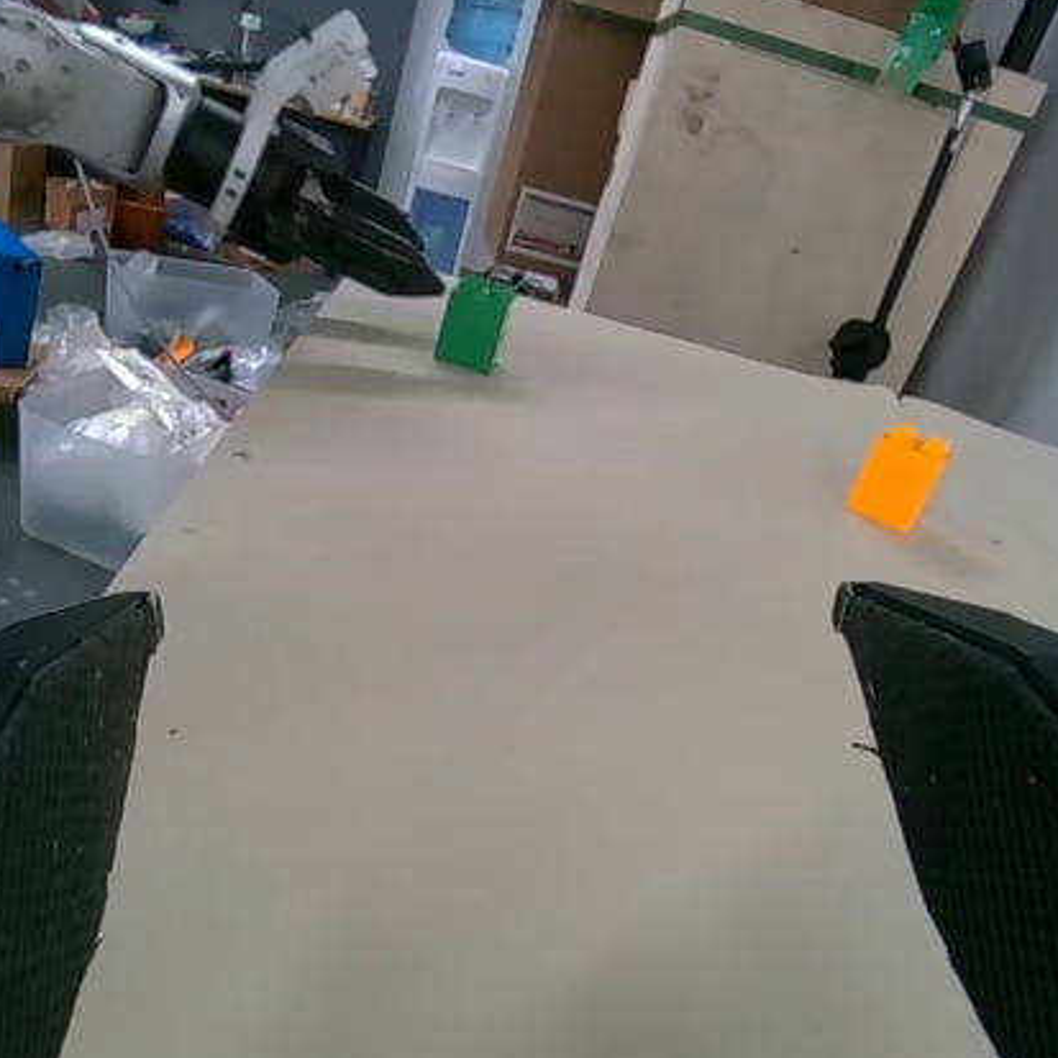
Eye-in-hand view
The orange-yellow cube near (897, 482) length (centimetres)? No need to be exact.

5 centimeters

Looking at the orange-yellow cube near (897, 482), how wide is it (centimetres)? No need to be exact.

3 centimeters

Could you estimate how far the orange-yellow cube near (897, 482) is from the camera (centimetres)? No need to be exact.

48 centimeters

